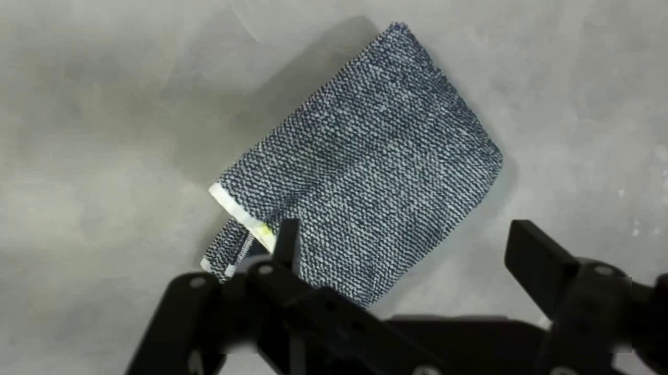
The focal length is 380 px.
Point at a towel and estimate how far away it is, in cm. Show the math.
Location: (377, 163)
Edge pixels: (283, 122), (411, 267)
Span in the image = sqrt((411 - 283)**2 + (267 - 122)**2) = 193 px
Actual span ~ 13.9 cm
Depth = focal length * actual span / span in the image = 380 * 13.9 / 193 = 27.4 cm
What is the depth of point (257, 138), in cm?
30.0
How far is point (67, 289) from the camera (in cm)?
29.7
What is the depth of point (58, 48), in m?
0.258
